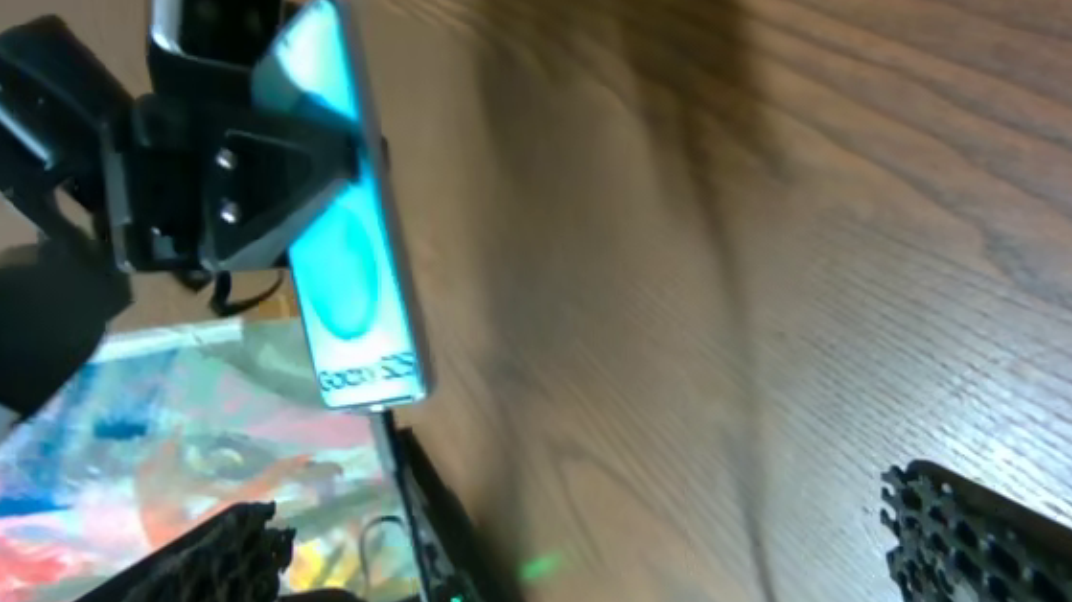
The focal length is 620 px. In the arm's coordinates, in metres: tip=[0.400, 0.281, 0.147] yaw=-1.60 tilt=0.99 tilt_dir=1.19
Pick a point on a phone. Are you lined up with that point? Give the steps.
Phone: pixel (307, 77)
Where the gripper would land if lowered straight down: (995, 385)
Offset right in the image: about -0.165 m
Offset up in the image: about 0.097 m
Image right, in the arm's axes = (cos(yaw), sin(yaw)) = (cos(-1.60), sin(-1.60)) = (-0.029, -1.000)
Image up, in the arm's axes = (-sin(yaw), cos(yaw)) = (1.000, -0.029)
Move = offset right * image right + offset up * image up = -0.165 * (-0.029, -1.000) + 0.097 * (1.000, -0.029) = (0.102, 0.162) m
Target = tip + move = (0.400, 0.281) + (0.102, 0.162) = (0.502, 0.443) m
Distance to move = sqrt(0.102^2 + 0.162^2) = 0.191 m
Lined up (within 0.02 m)? 0.191 >= 0.02, so no
